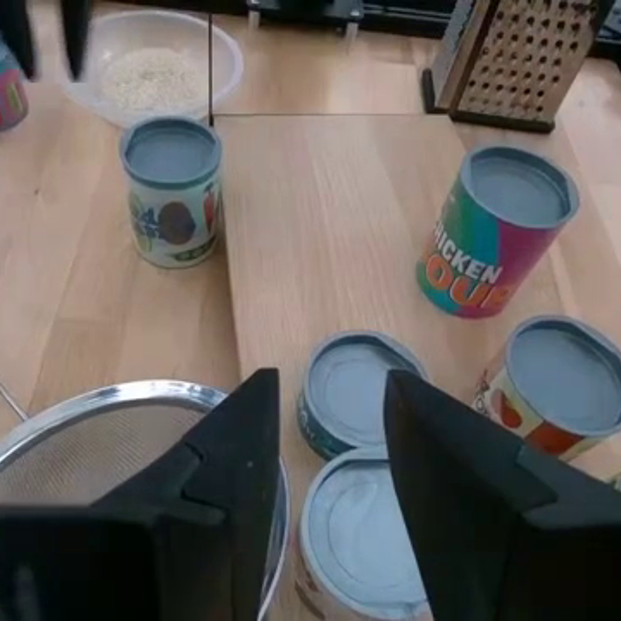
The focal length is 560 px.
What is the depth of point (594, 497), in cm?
6.1
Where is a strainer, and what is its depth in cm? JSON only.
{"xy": [80, 447], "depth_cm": 30.4}
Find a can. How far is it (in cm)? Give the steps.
Pixel: (513, 200)
Edge pixels: (433, 301), (541, 158)
Size in the image = sqrt((541 - 433)**2 + (301 - 158)**2) = 179 px
Real size ~ 10.2 cm
Distance = focal length * real size / size in the image = 560 * 10.2 / 179 = 31.9 cm
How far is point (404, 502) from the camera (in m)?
0.094
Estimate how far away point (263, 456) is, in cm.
7.6
